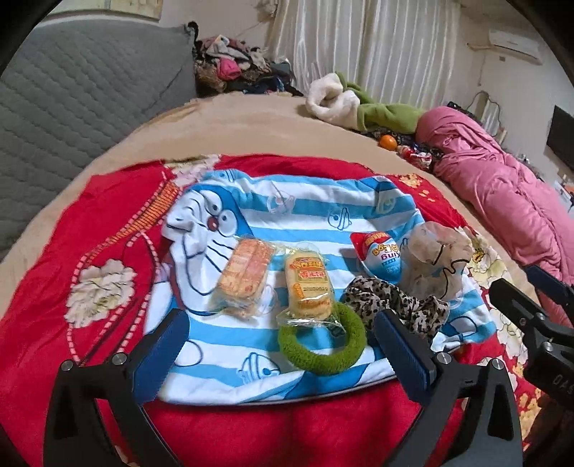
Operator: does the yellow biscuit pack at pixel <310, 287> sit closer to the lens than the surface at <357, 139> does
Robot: Yes
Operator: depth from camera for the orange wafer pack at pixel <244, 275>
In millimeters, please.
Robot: 204
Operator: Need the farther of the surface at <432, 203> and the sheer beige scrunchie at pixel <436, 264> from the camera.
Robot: surface at <432, 203>
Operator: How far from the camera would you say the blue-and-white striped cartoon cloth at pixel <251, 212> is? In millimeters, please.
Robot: 280
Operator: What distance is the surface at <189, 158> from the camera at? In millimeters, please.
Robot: 398
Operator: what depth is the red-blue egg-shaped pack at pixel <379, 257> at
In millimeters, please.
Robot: 221
